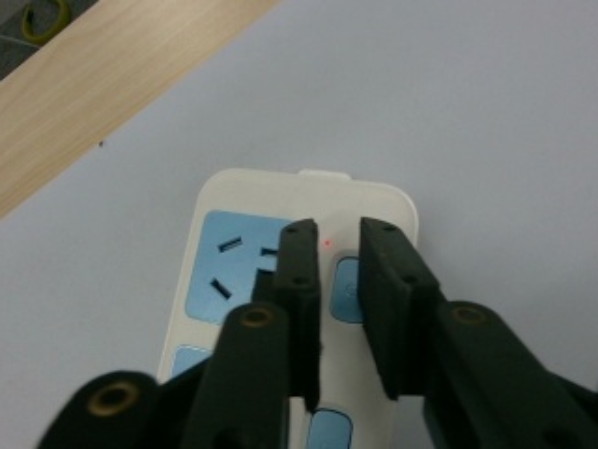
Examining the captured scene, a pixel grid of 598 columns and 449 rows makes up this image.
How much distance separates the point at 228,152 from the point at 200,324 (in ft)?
0.248

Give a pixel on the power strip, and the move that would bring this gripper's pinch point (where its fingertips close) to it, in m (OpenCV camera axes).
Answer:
[301,201], offset (-0.011, -0.014, 0.013)

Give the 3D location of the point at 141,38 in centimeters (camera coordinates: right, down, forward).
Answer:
(-8.7, -10.3, 22.3)

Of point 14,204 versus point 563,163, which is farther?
point 14,204

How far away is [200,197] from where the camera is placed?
0.134m

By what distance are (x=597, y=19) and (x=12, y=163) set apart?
28.3cm

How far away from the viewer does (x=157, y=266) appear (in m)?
0.165

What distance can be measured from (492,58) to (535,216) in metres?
0.062

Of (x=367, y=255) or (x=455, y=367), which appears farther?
(x=367, y=255)

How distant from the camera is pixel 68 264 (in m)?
0.176

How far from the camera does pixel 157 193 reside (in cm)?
17.3

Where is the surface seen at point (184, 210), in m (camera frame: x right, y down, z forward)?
(-0.048, -0.006, 0.168)

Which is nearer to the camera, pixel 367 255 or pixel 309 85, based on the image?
pixel 367 255

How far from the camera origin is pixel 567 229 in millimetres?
132

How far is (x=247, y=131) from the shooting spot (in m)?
0.169

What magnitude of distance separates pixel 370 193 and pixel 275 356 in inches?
2.81

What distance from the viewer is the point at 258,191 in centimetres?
13.0

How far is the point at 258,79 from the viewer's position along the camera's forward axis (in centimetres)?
17.4
